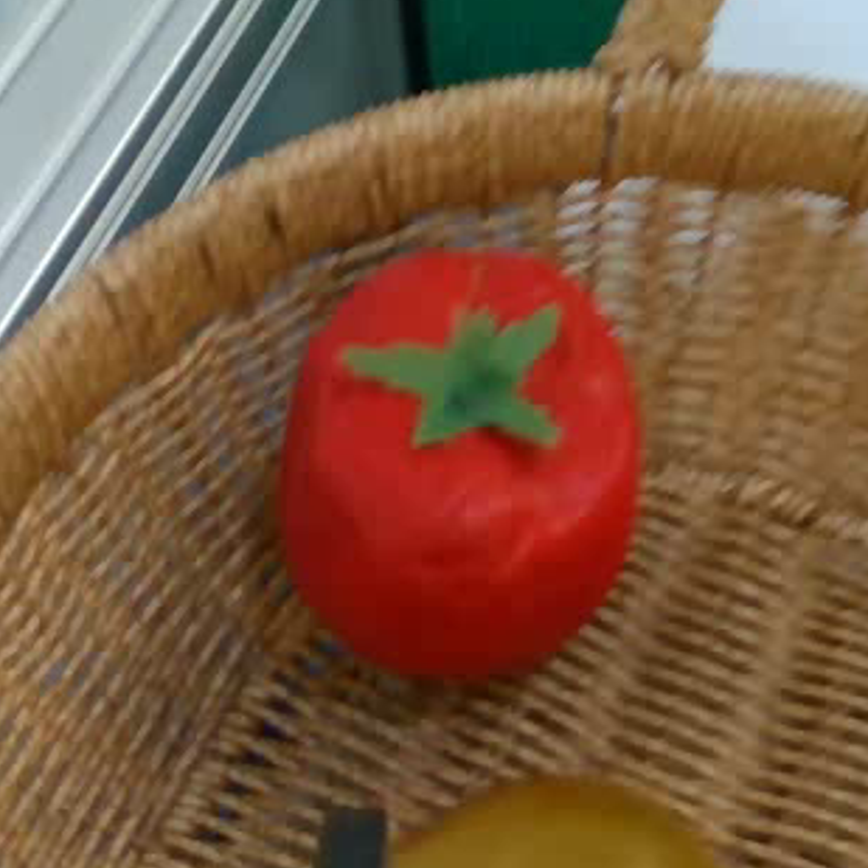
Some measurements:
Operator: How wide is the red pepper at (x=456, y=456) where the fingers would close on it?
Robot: 6.2 cm.
